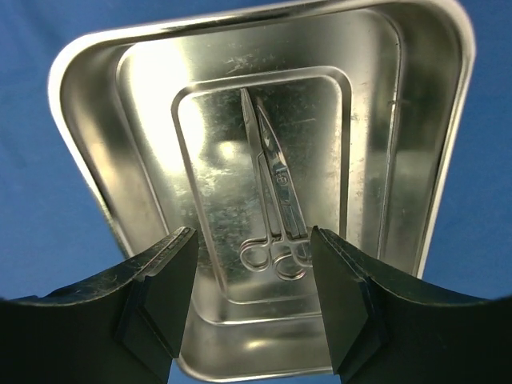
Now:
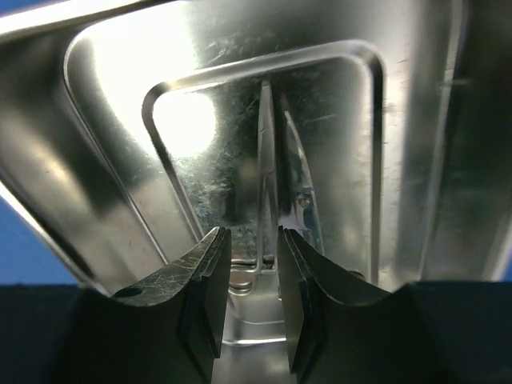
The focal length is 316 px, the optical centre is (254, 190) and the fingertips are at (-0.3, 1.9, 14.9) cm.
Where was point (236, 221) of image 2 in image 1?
[233, 202]
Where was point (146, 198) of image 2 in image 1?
[162, 178]
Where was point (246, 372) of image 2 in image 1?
[229, 349]
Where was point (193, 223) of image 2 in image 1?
[197, 202]
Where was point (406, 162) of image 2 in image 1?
[367, 160]
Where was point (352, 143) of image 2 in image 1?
[327, 141]
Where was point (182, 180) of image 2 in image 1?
[194, 164]
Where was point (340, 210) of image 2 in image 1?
[316, 196]
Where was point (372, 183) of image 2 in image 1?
[341, 175]
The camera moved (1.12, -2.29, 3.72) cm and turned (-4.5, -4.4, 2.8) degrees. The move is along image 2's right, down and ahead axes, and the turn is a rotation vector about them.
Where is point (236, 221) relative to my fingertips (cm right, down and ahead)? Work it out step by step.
Same point in image 1: (233, 202)
Lens distortion: small
Corrected for the turn = (233, 202) rotated by (4.5, 4.4, -2.8) degrees = (257, 178)
Disparity in y = 178 - 221 = -43 px
Pixels from centre = 178 - 190 = -12 px
Depth = (focal length · move down - pixels from centre · move ahead) / disparity = (316 · (-2.29) - (-12) · 3.72) / (-43) = (-723.64 - (-44.64)) / (-43) = -679 / (-43) = 15.8 cm
Right of the camera = (x - centre x) · depth / focal length = (236 - 254) · 15.8 / 316 = -0.9 cm
Down from the camera = (y - centre y) · depth / focal length = (221 - 190) · 15.8 / 316 = 1.6 cm
Offset = (right, down, depth) - fingertips = (-0.9, 1.6, 15.8) - (-0.3, 1.9, 14.9) = (-0.6, -0.3, 0.9) cm
Between the fingers? maybe
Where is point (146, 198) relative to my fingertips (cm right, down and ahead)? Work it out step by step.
Same point in image 1: (162, 178)
Lens distortion: small
Corrected for the turn = (162, 178) rotated by (4.5, 4.4, -2.8) degrees = (186, 157)
Disparity in y = 157 - 198 = -41 px
Pixels from centre = 157 - 190 = -33 px
Depth = (focal length · move down - pixels from centre · move ahead) / disparity = (316 · (-2.29) - (-33) · 3.72) / (-41) = (-723.64 - (-122.76)) / (-41) = -600.88 / (-41) = 14.7 cm
Right of the camera = (x - centre x) · depth / focal length = (146 - 254) · 14.7 / 316 = -5.0 cm
Down from the camera = (y - centre y) · depth / focal length = (198 - 190) · 14.7 / 316 = 0.4 cm
Offset = (right, down, depth) - fingertips = (-5.0, 0.4, 14.7) - (-0.3, 1.9, 14.9) = (-4.7, -1.5, -0.2) cm
Between the fingers? maybe
